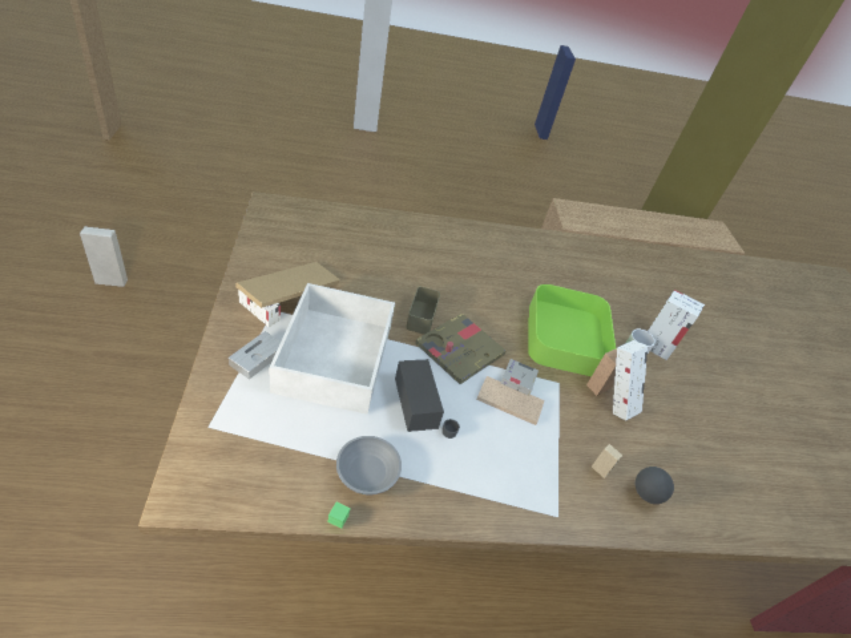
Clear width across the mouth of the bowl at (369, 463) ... 104 mm
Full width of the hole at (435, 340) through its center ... 40 mm
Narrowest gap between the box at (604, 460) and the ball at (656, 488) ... 41 mm
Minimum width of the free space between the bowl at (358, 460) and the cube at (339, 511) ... 29 mm
